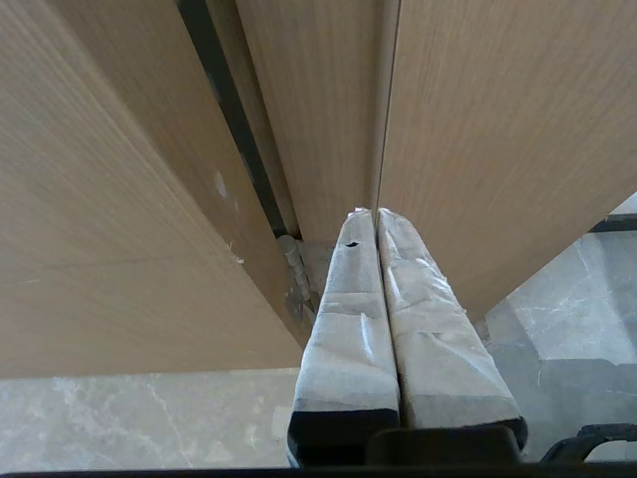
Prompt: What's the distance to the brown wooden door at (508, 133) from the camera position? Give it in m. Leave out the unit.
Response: 0.219

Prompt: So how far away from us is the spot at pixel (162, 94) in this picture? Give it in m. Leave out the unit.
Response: 0.142

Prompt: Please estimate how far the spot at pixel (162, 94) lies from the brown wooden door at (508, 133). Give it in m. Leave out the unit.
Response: 0.167

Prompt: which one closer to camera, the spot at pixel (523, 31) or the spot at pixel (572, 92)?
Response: spot at pixel (523, 31)

